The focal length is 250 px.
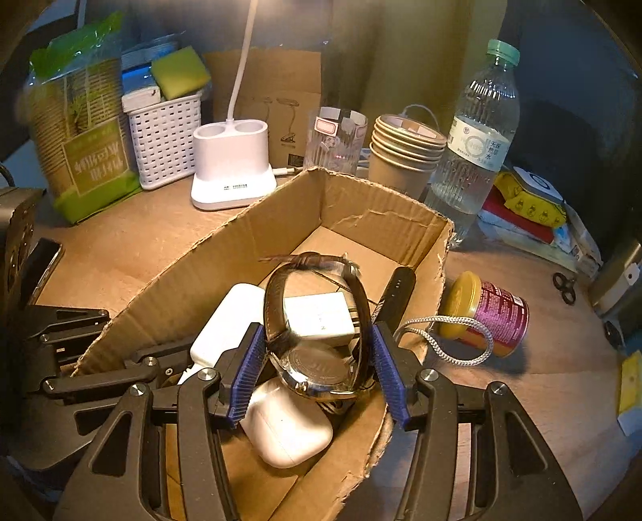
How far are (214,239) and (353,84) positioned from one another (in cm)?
34.2

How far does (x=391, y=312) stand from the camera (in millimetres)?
165

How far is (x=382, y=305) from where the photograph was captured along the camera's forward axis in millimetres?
170

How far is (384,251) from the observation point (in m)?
0.226

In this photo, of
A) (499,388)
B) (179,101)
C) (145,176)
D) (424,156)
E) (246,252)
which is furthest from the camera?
(145,176)

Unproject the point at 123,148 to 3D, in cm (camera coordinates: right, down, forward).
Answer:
(-24.4, -14.3, 21.5)

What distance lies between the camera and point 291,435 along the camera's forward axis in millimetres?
106

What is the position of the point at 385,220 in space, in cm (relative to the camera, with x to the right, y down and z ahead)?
(5.9, -3.6, 20.8)

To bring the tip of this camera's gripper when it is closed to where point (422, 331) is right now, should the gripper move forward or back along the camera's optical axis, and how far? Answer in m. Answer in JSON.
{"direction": "back", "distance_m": 0.022}

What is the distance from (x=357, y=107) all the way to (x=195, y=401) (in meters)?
0.424

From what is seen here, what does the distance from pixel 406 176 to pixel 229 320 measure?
19.2 cm

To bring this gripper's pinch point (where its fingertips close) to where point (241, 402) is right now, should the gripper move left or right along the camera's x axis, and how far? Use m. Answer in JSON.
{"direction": "left", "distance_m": 0.028}

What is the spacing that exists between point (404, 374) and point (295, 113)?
296 mm

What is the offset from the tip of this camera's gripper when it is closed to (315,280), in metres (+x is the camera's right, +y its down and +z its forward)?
(-0.002, -0.021, 0.072)

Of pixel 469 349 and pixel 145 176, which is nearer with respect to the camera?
pixel 469 349

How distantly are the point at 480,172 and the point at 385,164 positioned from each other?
94 mm

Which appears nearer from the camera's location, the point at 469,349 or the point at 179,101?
the point at 469,349

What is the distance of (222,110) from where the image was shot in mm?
277

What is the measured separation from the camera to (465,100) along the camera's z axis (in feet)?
0.509

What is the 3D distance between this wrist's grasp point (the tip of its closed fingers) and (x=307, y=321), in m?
0.023

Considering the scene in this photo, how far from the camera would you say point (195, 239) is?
22.3 centimetres

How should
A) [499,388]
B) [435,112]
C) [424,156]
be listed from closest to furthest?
[499,388] < [424,156] < [435,112]

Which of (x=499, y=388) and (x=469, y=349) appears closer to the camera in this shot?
(x=499, y=388)

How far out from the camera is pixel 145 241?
21.3 centimetres

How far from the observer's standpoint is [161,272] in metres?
0.113

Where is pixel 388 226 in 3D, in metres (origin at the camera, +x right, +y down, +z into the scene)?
(0.062, -0.031, 0.210)

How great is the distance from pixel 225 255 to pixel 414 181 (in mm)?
179
